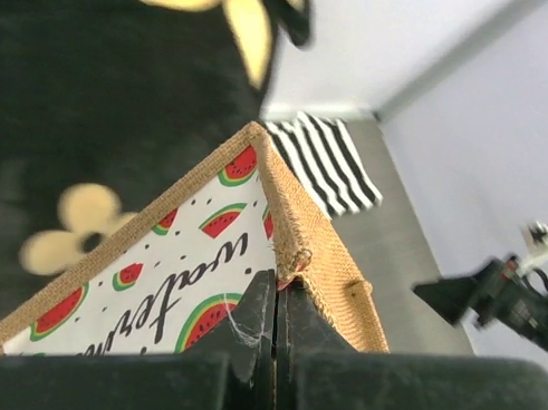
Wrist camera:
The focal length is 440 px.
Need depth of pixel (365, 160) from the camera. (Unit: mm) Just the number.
935
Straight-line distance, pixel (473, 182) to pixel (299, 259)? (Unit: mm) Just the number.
874
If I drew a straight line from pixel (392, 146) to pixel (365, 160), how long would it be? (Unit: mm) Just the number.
120
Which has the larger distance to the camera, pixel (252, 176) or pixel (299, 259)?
pixel (252, 176)
